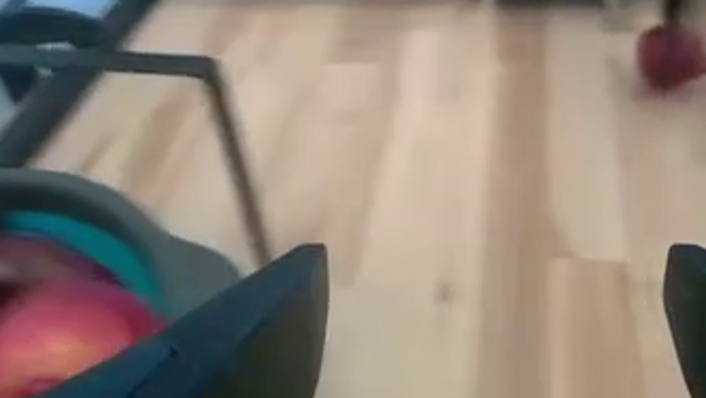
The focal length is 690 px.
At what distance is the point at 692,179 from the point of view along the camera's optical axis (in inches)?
16.02

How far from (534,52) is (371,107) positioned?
0.14 metres

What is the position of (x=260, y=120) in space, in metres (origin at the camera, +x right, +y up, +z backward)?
(-0.065, 0.057, -0.508)

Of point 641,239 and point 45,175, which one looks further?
point 641,239

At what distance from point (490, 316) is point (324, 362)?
0.292 feet

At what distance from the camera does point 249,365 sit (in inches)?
2.96

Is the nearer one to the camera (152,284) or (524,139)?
(152,284)

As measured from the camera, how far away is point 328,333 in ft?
1.22

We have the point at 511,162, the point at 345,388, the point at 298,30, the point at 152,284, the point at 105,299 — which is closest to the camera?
the point at 105,299

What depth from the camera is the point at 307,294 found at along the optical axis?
92 mm

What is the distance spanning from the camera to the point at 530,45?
1.734 feet

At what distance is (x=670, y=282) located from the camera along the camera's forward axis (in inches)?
3.97

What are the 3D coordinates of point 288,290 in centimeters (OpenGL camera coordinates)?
(-0.8, -1.1, -8.8)

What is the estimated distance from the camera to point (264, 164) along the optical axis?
1.553 feet

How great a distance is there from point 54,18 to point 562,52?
40.4 centimetres

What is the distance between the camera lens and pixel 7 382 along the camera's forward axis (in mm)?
183

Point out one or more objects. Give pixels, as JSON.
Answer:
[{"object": "bowl", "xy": [81, 245]}]

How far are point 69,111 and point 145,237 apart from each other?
32.7 centimetres
